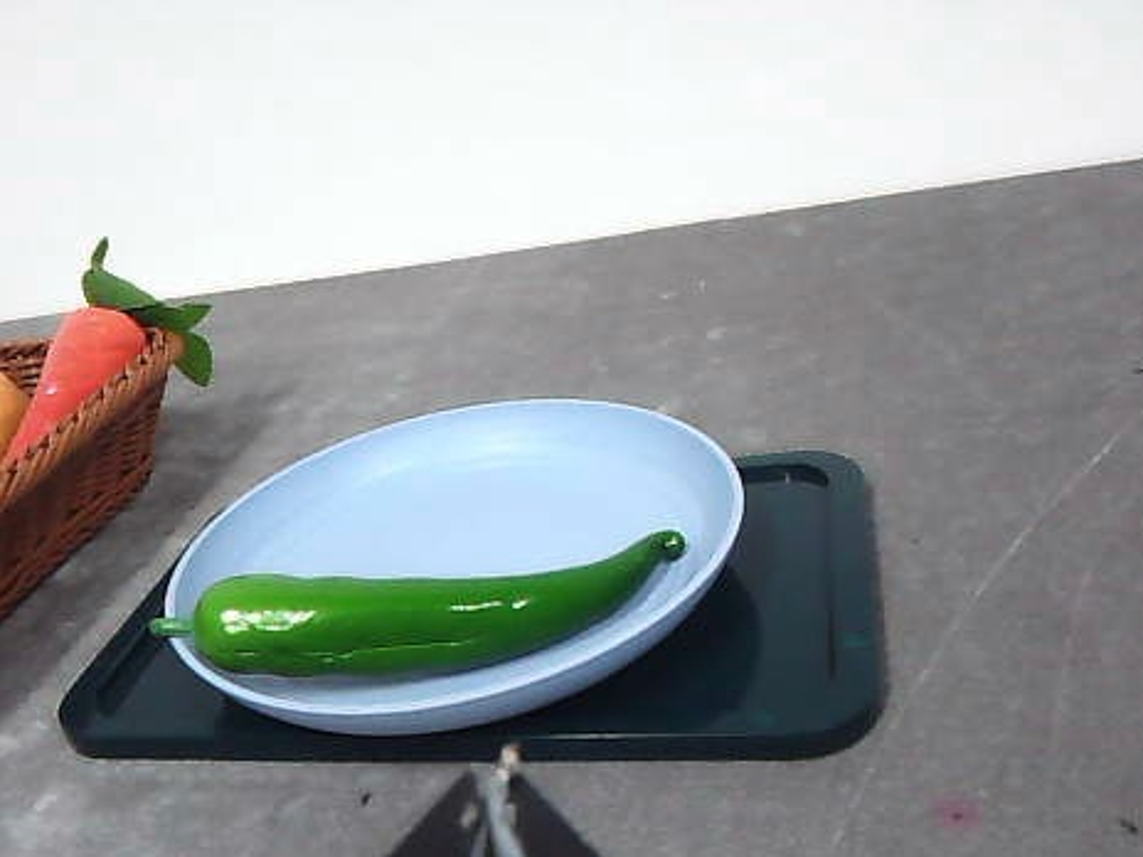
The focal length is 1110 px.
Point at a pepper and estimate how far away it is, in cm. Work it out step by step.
Pixel: (291, 626)
Edges: (194, 638), (635, 591)
Size in the image = √((635 − 194)² + (638 − 591)²) = 443 px
Actual size ≈ 13.9 cm
Distance = focal length × actual size / size in the image = 1110 × 13.9 / 443 = 34.8 cm
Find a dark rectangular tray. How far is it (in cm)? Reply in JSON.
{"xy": [769, 675], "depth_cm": 32.6}
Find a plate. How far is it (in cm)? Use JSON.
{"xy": [538, 481], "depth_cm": 43.5}
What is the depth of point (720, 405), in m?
0.49
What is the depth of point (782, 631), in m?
0.34
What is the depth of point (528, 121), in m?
0.69
